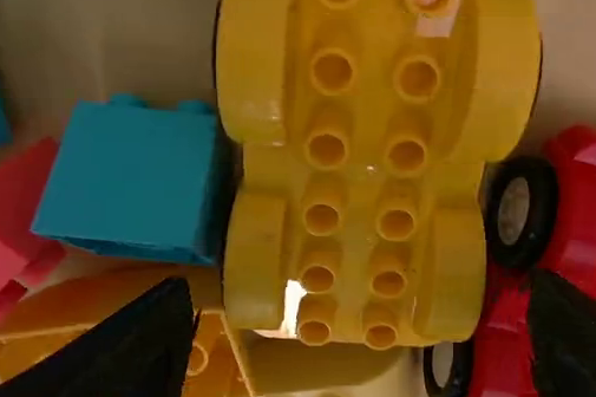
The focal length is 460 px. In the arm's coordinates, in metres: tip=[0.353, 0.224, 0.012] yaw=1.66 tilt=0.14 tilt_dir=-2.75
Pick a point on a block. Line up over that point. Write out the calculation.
Block: at (142, 184)
Spot straight below the gripper: (362, 272)
Gap right in the image ~ -0.046 m
Gap up in the image ~ 0.023 m
Image right, in the arm's axes = (cos(yaw), sin(yaw)) = (cos(1.66), sin(1.66)) = (-0.089, 0.996)
Image up, in the arm's axes = (-sin(yaw), cos(yaw)) = (-0.996, -0.089)
Move = gap right * image right + gap up * image up = -0.046 * (-0.089, 0.996) + 0.023 * (-0.996, -0.089) = (-0.019, -0.048) m
Target = tip + move = (0.353, 0.224) + (-0.019, -0.048) = (0.334, 0.176) m
Length of the move = sqrt((-0.019)**2 + (-0.048)**2) = 0.052 m
Lined up to begin with (within 0.02 m)? 0.052 >= 0.02, so no
